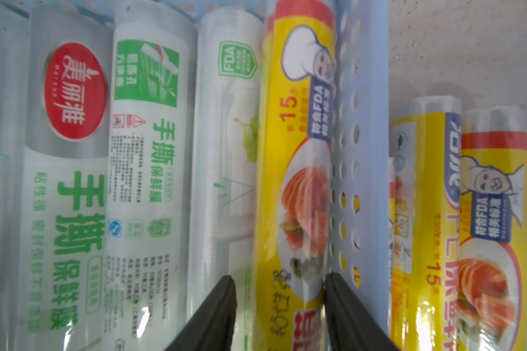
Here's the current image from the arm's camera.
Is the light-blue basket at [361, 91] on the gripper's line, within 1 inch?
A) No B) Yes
A

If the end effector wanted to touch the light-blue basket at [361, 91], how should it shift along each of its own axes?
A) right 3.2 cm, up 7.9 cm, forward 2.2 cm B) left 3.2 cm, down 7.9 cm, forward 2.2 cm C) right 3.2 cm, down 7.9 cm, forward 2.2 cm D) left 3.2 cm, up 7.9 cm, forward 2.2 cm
A

